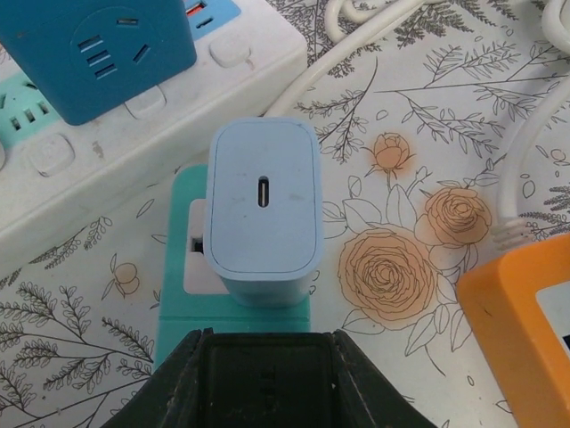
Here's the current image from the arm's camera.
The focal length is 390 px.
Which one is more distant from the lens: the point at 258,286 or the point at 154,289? The point at 154,289.
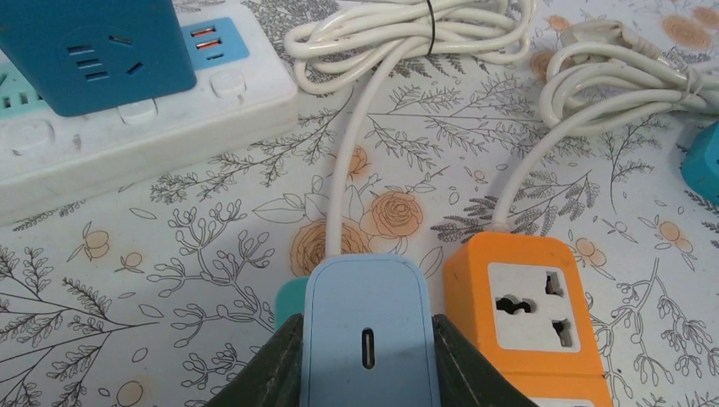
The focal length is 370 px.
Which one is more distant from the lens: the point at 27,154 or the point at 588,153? The point at 588,153.
